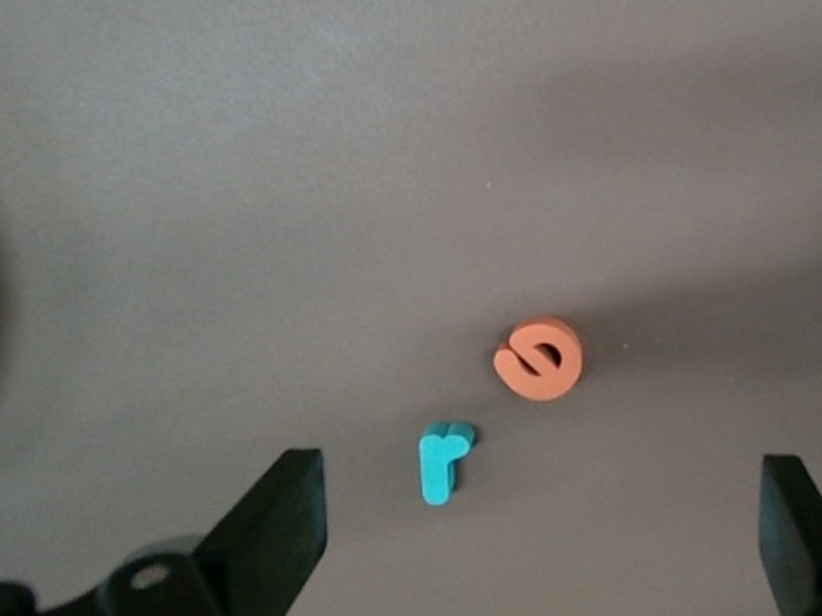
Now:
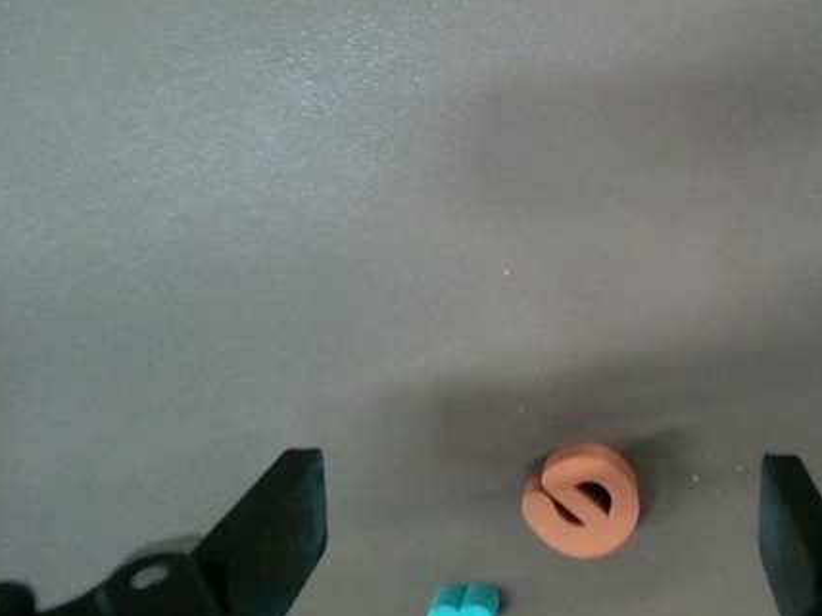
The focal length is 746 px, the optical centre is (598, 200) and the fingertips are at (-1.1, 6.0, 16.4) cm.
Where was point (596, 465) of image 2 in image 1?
[550, 331]
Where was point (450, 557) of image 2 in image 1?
[437, 400]
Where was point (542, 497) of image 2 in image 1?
[509, 354]
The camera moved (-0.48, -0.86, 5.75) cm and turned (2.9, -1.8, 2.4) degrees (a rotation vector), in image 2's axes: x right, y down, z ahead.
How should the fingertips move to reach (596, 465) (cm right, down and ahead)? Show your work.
In image 1: (550, 331)
Lens distortion: small
Without the rotation = (550, 331) rotated by (-2.9, 1.8, -2.4) degrees = (579, 372)
Parallax in y = 372 − 465 = -93 px
Pixels from centre = 372 − 200 = 172 px
Depth = (focal length × move down − pixels from centre × move ahead) ÷ parallax = (746 × (-0.86) − 172 × 5.75) ÷ (-93) = (-641.56 − 989) ÷ (-93) = -1630.56 ÷ (-93) = 17.5 cm
Right of the camera = (x − centre x) × depth ÷ focal length = (596 − 598) × 17.5 ÷ 746 = 0.0 cm
Down from the camera = (y − centre y) × depth ÷ focal length = (465 − 200) × 17.5 ÷ 746 = 6.2 cm
Offset = (right, down, depth) − fingertips = (0.0, 6.2, 17.5) − (-1.1, 6.0, 16.4) = (1.1, 0.2, 1.1) cm
Is that point where the fingertips would close? maybe
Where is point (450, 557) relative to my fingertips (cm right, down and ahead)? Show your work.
In image 1: (437, 400)
Lens distortion: small
Without the rotation = (437, 400) rotated by (-2.9, 1.8, -2.4) degrees = (468, 446)
Parallax in y = 446 − 557 = -111 px
Pixels from centre = 446 − 200 = 246 px
Depth = (focal length × move down − pixels from centre × move ahead) ÷ parallax = (746 × (-0.86) − 246 × 5.75) ÷ (-111) = (-641.56 − 1414.5) ÷ (-111) = -2056.06 ÷ (-111) = 18.5 cm
Right of the camera = (x − centre x) × depth ÷ focal length = (450 − 598) × 18.5 ÷ 746 = -3.7 cm
Down from the camera = (y − centre y) × depth ÷ focal length = (557 − 200) × 18.5 ÷ 746 = 8.9 cm
Offset = (right, down, depth) − fingertips = (-3.7, 8.9, 18.5) − (-1.1, 6.0, 16.4) = (-2.6, 2.9, 2.1) cm
Is that point where the fingertips would close? no
